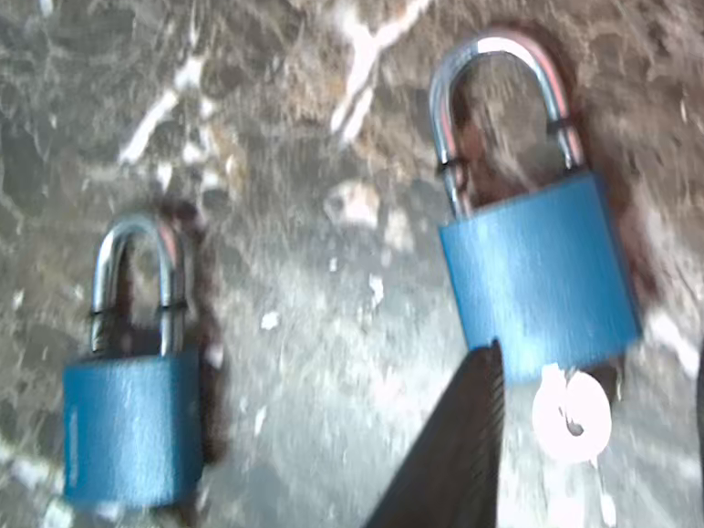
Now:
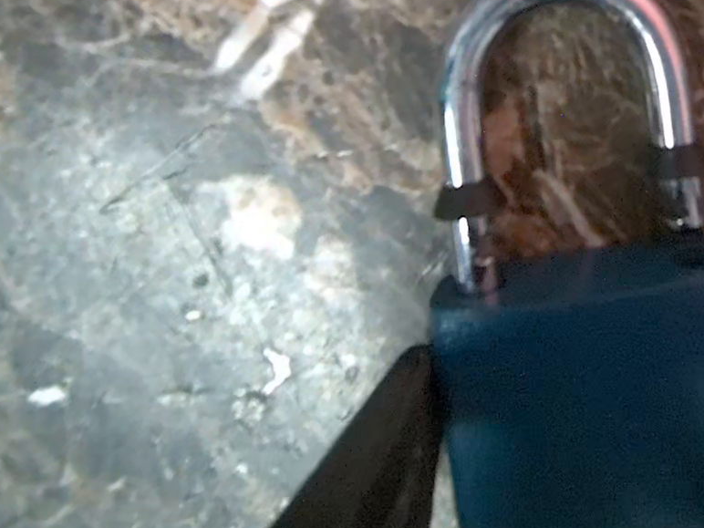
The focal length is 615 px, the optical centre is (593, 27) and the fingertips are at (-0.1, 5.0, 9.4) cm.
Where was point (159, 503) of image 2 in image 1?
[325, 380]
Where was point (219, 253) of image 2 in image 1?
[342, 229]
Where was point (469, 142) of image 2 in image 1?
[448, 138]
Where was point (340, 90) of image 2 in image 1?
[390, 129]
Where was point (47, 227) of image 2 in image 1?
[264, 229]
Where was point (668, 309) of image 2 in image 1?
[554, 203]
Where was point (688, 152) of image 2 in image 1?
[565, 122]
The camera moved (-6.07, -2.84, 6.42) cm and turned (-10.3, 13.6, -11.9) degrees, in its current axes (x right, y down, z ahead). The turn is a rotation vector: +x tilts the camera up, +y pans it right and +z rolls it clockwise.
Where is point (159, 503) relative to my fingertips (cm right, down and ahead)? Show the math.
In image 1: (325, 380)
Lens distortion: small
Without the rotation = (325, 380) rotated by (10.3, -13.6, 11.9) degrees = (95, 207)
Disparity in y = 207 - 503 = -296 px
Pixels from centre = 207 - 27 = 180 px
Depth = (focal length * move down - pixels from centre * move ahead) / disparity = (615 * (-2.84) - 180 * 6.42) / (-296) = (-1746.6 - 1155.6) / (-296) = -2902.2 / (-296) = 9.8 cm
Right of the camera ~ -7.0 cm
Down from the camera ~ 7.1 cm
From the fingertips = (right, down, depth) - fingertips = (-7.0, 7.1, 9.8) - (-0.1, 5.0, 9.4) = (-6.9, 2.1, 0.4) cm
Between the fingers? no
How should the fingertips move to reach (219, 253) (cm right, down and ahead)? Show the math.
In image 1: (342, 229)
Lens distortion: small
Without the rotation = (342, 229) rotated by (10.3, -13.6, 11.9) degrees = (133, 55)
Disparity in y = 55 - 253 = -198 px
Pixels from centre = 55 - 27 = 28 px
Depth = (focal length * move down - pixels from centre * move ahead) / disparity = (615 * (-2.84) - 28 * 6.42) / (-198) = (-1746.6 - 179.76) / (-198) = -1926.36 / (-198) = 9.7 cm
Right of the camera ~ -6.0 cm
Down from the camera ~ 3.4 cm
From the fingertips = (right, down, depth) - fingertips = (-6.0, 3.4, 9.7) - (-0.1, 5.0, 9.4) = (-5.9, -1.6, 0.3) cm
Between the fingers? no
